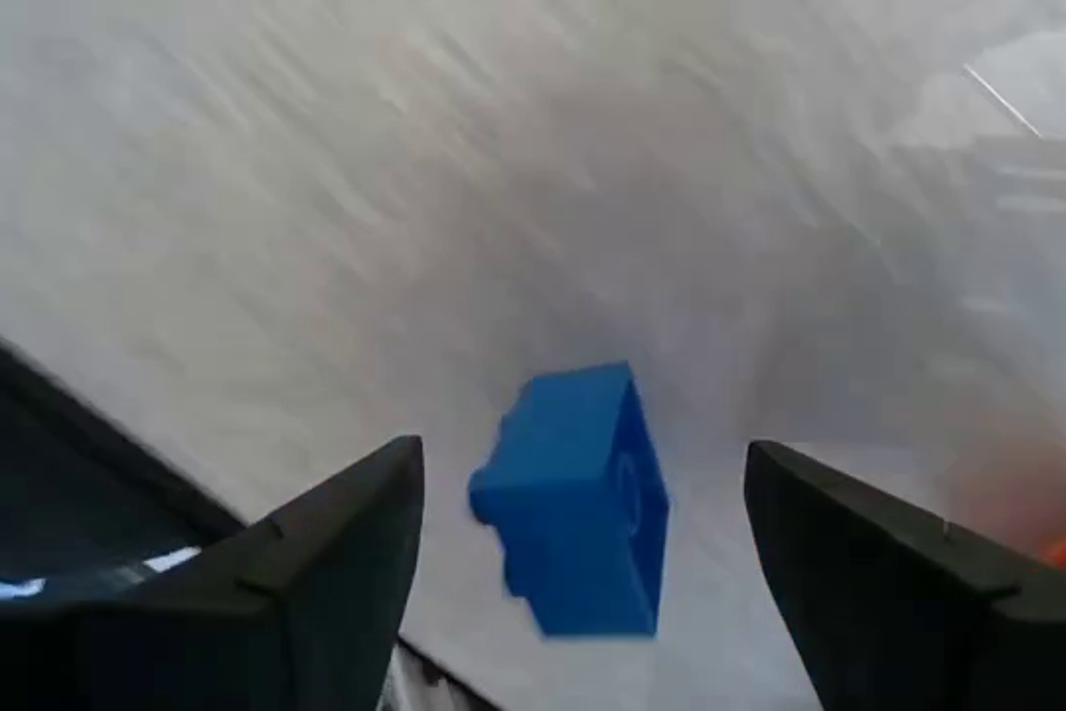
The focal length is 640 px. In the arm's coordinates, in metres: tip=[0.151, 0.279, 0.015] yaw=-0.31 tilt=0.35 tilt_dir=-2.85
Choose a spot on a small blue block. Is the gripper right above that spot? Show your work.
Small blue block: pixel (565, 490)
Spot straight below the gripper: (593, 462)
Offset right in the picture: about 0.000 m
Offset up in the picture: about 0.011 m (as if seen from straight overhead; perspective puts the point's pixel below the landing spot)
Picture right, in the arm's axes = (cos(yaw), sin(yaw)) = (cos(-0.31), sin(-0.31)) = (0.952, -0.305)
Picture up, in the arm's axes = (-sin(yaw), cos(yaw)) = (0.305, 0.952)
Move = offset right * picture right + offset up * picture up = 0.000 * (0.952, -0.305) + 0.011 * (0.305, 0.952) = (0.003, 0.010) m
New position = tip + move = (0.151, 0.279) + (0.003, 0.010) = (0.154, 0.289) m
Distance to move = sqrt(0.003^2 + 0.010^2) = 0.010 m
Lined up (within 0.02 m)? 0.010 < 0.02, so yes
